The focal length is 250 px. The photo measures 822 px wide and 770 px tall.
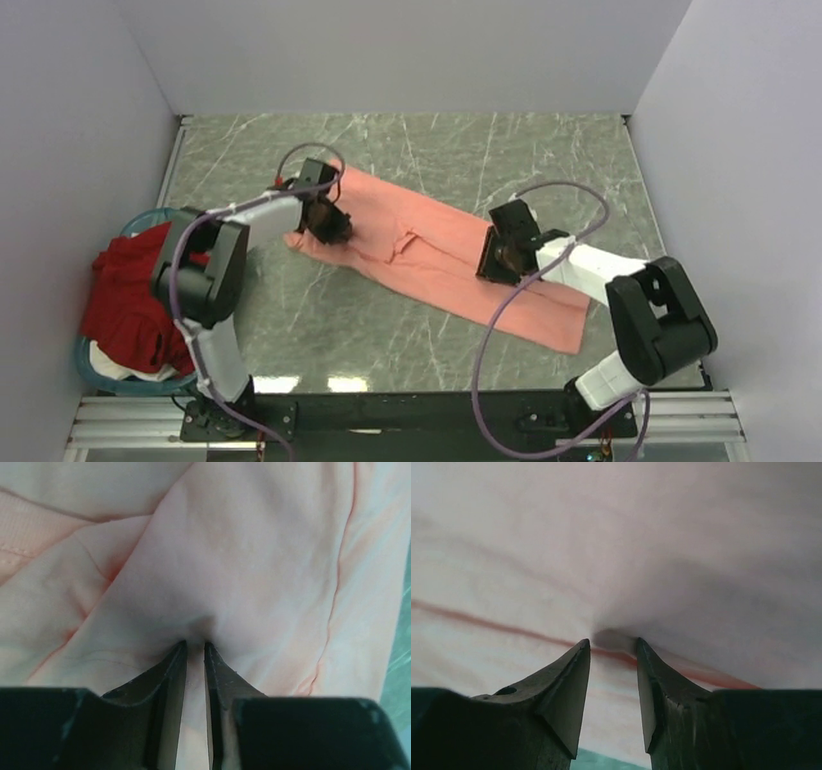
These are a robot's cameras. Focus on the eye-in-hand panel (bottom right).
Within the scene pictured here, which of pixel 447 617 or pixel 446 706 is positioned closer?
pixel 446 706

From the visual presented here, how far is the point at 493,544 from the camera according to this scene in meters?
0.15

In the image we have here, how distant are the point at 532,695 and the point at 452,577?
13.9 cm

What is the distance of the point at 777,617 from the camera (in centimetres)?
12.3

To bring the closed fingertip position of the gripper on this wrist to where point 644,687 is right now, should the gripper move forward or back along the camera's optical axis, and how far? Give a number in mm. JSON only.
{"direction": "back", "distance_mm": 45}

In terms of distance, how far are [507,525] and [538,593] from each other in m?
0.04

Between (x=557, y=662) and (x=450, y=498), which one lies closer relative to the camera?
(x=557, y=662)

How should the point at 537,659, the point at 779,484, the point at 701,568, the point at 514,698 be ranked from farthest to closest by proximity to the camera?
the point at 537,659 → the point at 701,568 → the point at 779,484 → the point at 514,698

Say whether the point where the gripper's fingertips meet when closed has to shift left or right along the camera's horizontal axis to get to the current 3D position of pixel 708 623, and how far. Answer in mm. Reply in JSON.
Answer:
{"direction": "right", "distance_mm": 51}

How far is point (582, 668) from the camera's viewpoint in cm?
12.5

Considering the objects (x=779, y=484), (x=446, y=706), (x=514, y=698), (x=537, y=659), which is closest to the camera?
(x=446, y=706)

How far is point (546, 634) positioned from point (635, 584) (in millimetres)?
72

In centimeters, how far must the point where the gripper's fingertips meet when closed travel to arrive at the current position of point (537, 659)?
6.2

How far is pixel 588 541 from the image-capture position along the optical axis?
13.2 cm

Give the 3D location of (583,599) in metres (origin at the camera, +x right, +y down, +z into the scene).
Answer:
(-0.022, -0.009, 0.147)

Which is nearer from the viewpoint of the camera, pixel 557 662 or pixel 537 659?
pixel 557 662

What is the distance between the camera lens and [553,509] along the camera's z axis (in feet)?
0.42

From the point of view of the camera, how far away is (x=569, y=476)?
4.74 inches

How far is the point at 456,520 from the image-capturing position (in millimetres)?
147

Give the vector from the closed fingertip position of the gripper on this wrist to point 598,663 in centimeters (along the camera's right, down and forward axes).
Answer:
(-1.0, 1.4, 1.6)

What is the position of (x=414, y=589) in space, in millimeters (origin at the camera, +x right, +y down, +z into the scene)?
(-151, -18, 182)

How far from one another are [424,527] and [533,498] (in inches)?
3.22

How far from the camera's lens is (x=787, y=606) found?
11.9 centimetres

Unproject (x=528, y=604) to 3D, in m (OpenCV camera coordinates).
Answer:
(-0.059, -0.007, 0.159)

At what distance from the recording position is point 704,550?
0.12 metres

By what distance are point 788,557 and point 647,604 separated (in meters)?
0.07

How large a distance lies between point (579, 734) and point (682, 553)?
0.325 feet
